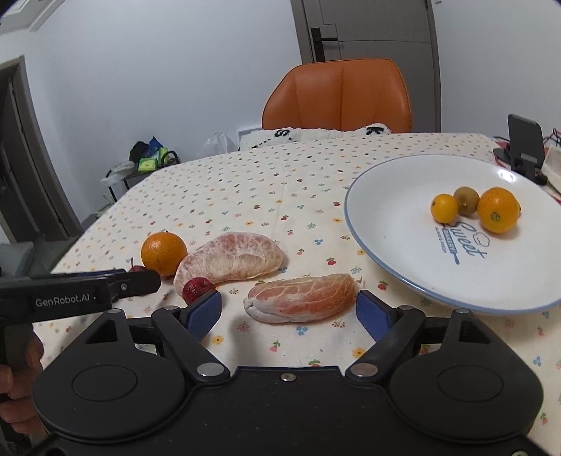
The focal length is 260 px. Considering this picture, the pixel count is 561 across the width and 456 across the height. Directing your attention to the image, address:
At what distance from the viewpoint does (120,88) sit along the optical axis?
146.4 cm

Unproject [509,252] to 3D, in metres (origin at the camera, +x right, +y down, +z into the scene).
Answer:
(0.178, 0.017, 0.154)

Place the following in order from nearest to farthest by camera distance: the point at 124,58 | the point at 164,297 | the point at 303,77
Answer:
the point at 164,297
the point at 303,77
the point at 124,58

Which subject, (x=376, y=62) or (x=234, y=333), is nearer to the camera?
(x=234, y=333)

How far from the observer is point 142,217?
0.327 metres

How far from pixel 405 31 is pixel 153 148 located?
1.887 m

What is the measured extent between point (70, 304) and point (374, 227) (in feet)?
0.687

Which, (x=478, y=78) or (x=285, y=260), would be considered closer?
(x=285, y=260)

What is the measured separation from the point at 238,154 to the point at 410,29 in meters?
1.525

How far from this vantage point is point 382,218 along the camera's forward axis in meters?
0.208

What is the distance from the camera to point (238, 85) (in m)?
1.473

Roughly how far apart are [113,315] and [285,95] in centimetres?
82.4

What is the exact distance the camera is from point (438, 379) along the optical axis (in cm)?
4.7

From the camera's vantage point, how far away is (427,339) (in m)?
0.079

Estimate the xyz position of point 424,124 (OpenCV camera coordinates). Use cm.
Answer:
(90.5, -71.3, 147.8)

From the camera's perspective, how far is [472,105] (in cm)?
99.6

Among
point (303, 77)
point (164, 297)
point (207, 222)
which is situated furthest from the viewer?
point (303, 77)

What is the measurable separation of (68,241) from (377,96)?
290.6 cm

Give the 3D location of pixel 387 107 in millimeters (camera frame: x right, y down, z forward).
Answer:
(259, -323, 597)

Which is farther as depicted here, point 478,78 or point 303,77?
point 478,78

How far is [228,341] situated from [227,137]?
155.9cm

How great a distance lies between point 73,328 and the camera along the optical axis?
170 millimetres

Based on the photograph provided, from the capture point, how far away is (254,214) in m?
0.275
